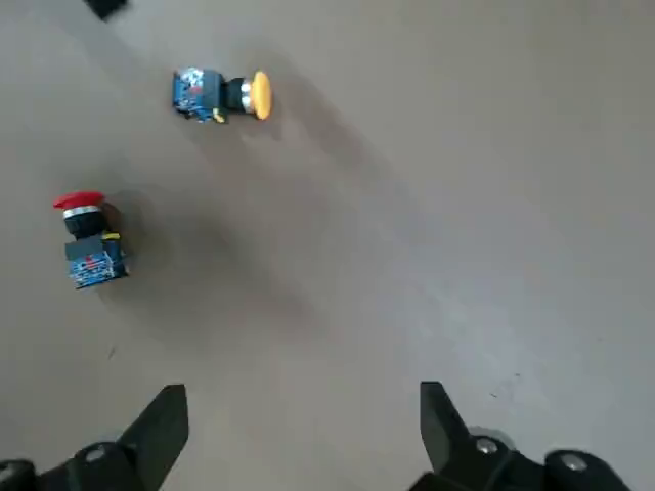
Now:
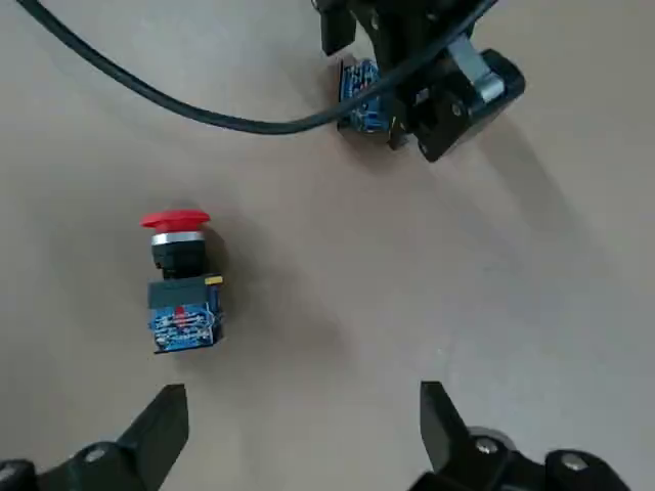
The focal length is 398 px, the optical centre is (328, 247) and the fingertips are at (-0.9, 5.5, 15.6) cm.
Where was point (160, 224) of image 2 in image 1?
[66, 203]
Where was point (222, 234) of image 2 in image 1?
[115, 204]
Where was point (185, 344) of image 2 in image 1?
[95, 279]
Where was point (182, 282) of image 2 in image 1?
[88, 239]
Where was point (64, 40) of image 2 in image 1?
out of view
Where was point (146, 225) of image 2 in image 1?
[57, 206]
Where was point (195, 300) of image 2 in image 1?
[98, 250]
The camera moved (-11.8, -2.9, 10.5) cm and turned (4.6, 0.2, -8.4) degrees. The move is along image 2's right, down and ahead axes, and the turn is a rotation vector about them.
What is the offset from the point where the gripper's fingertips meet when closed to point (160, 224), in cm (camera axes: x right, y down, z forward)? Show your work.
Same point in image 1: (66, 203)
Lens distortion: small
With the camera's turn undone = (66, 203) rotated by (-4.6, -0.2, 8.4) degrees = (73, 197)
Parallax in x = 73 − 160 = -87 px
Pixels from centre = 73 − 328 = -255 px
Depth = (focal length × move right − pixels from centre × move ahead) / parallax = (398 × (-11.8) − (-255) × 10.5) / (-87) = (-4696.4 − (-2677.5)) / (-87) = -2018.9 / (-87) = 23.2 cm
Right of the camera = (x − centre x) × depth / focal length = (160 − 328) × 23.2 / 398 = -9.8 cm
Down from the camera = (y − centre y) × depth / focal length = (224 − 247) × 23.2 / 398 = -1.3 cm
From the fingertips = (right, down, depth) − fingertips = (-9.8, -1.3, 23.2) − (-0.9, 5.5, 15.6) = (-8.9, -6.8, 7.6) cm
Between the fingers? no
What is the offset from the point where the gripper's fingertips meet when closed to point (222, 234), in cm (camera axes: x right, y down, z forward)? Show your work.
Same point in image 1: (115, 204)
Lens distortion: small
With the camera's turn undone = (115, 204) rotated by (-4.6, -0.2, 8.4) degrees = (121, 205)
Parallax in x = 121 − 222 = -101 px
Pixels from centre = 121 − 328 = -207 px
Depth = (focal length × move right − pixels from centre × move ahead) / parallax = (398 × (-11.8) − (-207) × 10.5) / (-101) = (-4696.4 − (-2173.5)) / (-101) = -2522.9 / (-101) = 25.0 cm
Right of the camera = (x − centre x) × depth / focal length = (222 − 328) × 25.0 / 398 = -6.7 cm
Down from the camera = (y − centre y) × depth / focal length = (234 − 247) × 25.0 / 398 = -0.8 cm
From the fingertips = (right, down, depth) − fingertips = (-6.7, -0.8, 25.0) − (-0.9, 5.5, 15.6) = (-5.8, -6.3, 9.4) cm
Between the fingers? no
